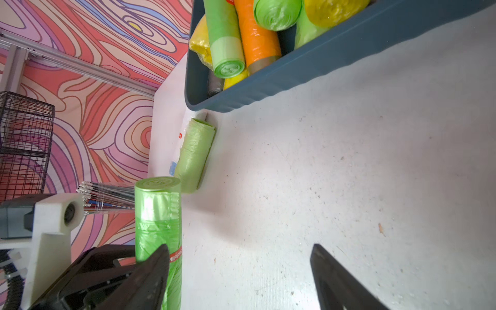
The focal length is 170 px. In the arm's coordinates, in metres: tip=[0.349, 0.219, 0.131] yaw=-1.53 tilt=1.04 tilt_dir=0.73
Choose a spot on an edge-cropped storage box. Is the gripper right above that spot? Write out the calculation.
Edge-cropped storage box: at (295, 69)
Spot straight below the gripper: (328, 232)
Error right in the picture ≈ 0.012 m, ignoring height (the point only appears left of the landing spot because of the viewpoint)
Error up in the picture ≈ 0.137 m
Picture right, in the arm's axes = (cos(yaw), sin(yaw)) = (cos(-1.53), sin(-1.53)) = (0.041, -0.999)
Picture up, in the arm's axes = (-sin(yaw), cos(yaw)) = (0.999, 0.041)
Move = error right × picture right + error up × picture up = 0.012 × (0.041, -0.999) + 0.137 × (0.999, 0.041) = (0.137, -0.006) m
Goal = tip + move = (0.349, 0.219) + (0.137, -0.006) = (0.486, 0.213) m
Length of the move = √(0.137² + (-0.006)²) = 0.137 m
Lined up (within 0.02 m)? 0.137 ≥ 0.02, so no
